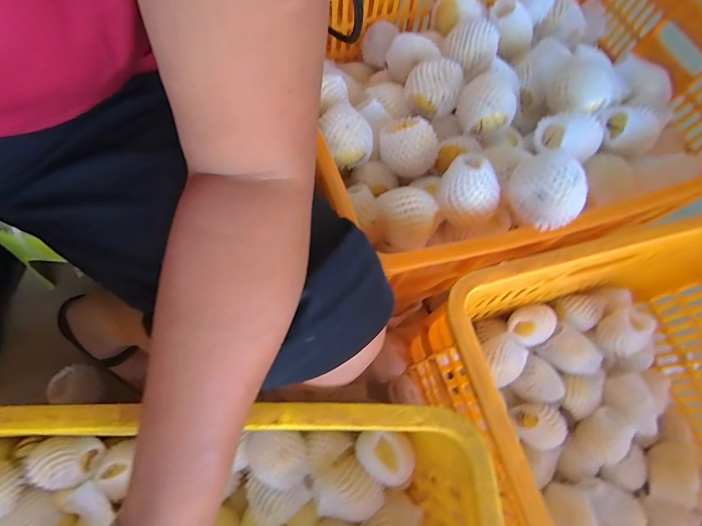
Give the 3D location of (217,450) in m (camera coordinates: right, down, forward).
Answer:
(-0.075, 0.105, 0.203)

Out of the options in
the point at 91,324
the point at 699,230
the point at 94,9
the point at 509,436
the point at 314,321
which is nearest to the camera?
the point at 94,9

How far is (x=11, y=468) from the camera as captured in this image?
397 mm

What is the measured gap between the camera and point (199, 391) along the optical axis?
20.1 cm

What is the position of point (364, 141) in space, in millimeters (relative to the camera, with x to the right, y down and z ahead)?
(16, -145, 438)

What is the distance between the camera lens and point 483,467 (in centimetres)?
26.8

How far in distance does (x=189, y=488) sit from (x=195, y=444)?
21mm

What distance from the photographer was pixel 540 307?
508mm

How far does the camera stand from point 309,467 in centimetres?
41.1

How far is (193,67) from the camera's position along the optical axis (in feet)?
0.570

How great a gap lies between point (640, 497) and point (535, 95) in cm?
57.3

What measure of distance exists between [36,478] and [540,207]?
0.593m

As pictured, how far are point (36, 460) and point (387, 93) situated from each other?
0.589m

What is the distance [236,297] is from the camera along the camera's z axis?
0.678 ft

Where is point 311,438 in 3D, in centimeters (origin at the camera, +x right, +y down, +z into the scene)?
(-4.6, 20.3, 42.0)

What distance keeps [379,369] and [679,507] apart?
43.2 cm

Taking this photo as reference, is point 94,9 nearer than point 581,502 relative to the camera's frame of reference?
Yes

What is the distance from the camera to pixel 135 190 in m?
0.319

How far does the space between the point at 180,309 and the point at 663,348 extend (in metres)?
0.685

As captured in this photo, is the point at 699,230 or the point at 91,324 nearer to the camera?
the point at 699,230

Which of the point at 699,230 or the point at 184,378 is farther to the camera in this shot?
the point at 699,230

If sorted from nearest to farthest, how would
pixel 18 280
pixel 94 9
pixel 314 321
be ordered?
pixel 94 9, pixel 314 321, pixel 18 280

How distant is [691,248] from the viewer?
0.455 meters
